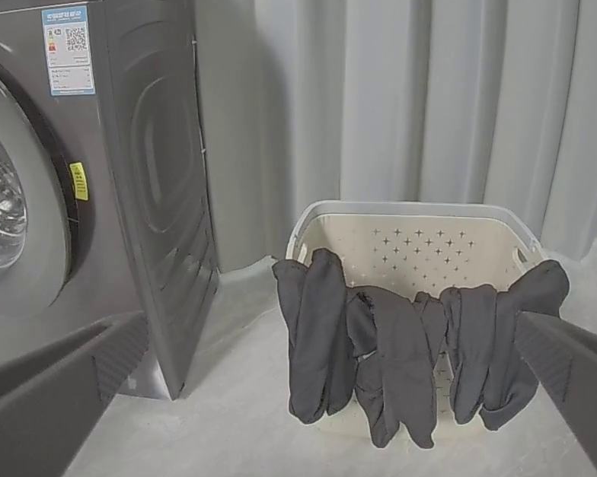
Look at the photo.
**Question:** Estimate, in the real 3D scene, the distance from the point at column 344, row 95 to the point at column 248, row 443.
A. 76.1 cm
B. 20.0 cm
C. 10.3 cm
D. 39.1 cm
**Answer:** A

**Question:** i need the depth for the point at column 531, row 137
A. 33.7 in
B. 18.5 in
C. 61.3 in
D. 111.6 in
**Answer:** A

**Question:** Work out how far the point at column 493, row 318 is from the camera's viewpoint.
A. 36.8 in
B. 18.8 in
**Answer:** B

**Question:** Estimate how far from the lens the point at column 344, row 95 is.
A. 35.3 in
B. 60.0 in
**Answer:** A

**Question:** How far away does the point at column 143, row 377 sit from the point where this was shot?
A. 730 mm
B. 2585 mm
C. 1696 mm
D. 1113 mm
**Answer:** A

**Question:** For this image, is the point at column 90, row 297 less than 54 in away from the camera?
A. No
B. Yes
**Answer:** B

